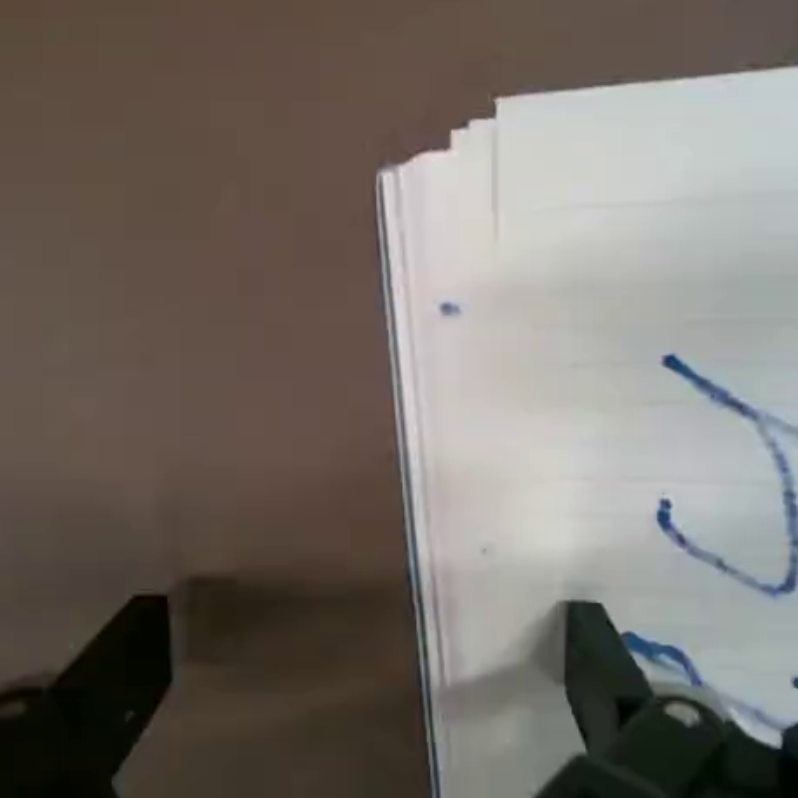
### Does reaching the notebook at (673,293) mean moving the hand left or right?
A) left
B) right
B

